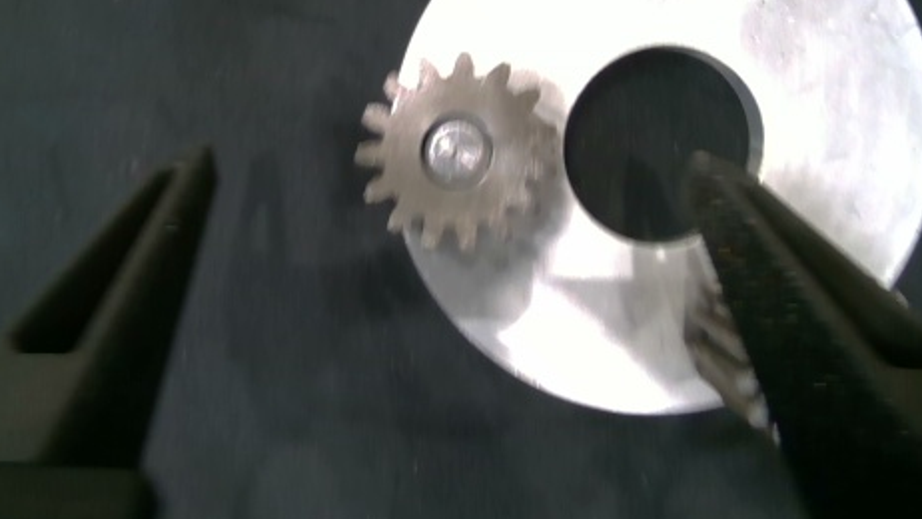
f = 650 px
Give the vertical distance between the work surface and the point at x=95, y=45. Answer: Its height is 0.0 in.
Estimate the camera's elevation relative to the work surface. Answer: The camera is at 6.7 in.
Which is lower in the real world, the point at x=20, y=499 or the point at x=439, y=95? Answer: The point at x=439, y=95 is lower.
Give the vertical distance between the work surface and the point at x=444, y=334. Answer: It's 0.0 in up.
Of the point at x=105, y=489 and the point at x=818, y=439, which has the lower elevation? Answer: It's the point at x=818, y=439.
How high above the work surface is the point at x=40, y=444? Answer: It's 4.2 in up.
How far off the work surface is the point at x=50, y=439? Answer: Its height is 4.2 in.
